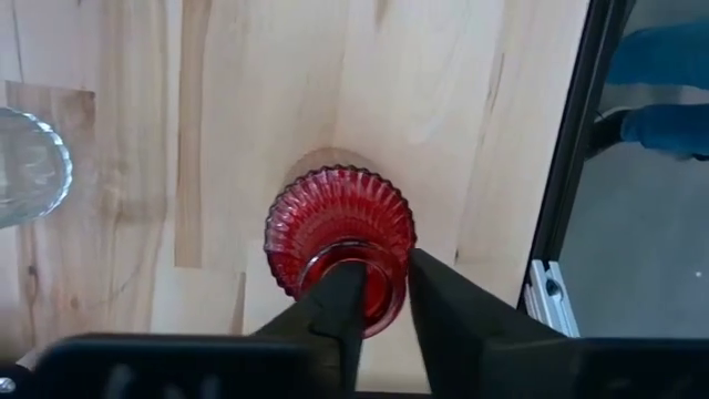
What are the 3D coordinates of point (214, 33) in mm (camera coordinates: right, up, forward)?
(-73, 86, 182)

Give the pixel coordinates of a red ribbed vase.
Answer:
(340, 226)

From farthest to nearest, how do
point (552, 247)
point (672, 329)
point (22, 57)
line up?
point (672, 329) → point (552, 247) → point (22, 57)

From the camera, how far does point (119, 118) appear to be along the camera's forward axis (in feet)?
0.620

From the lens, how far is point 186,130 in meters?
0.193

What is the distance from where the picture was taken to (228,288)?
0.217 meters

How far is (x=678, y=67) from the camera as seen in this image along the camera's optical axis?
31.30 inches

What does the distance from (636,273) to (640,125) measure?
1.716 ft

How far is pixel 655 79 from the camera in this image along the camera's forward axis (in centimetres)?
87.8

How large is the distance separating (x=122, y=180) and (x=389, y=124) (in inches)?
5.95

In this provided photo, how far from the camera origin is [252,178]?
0.202 meters

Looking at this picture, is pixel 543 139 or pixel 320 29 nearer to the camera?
pixel 320 29

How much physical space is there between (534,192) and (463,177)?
4.6 centimetres

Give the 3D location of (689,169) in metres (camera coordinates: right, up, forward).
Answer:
(1.035, 0.105, 1.105)

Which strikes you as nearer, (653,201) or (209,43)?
(209,43)

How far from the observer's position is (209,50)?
0.184 m

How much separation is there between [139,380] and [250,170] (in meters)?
0.173

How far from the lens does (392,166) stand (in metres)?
0.206
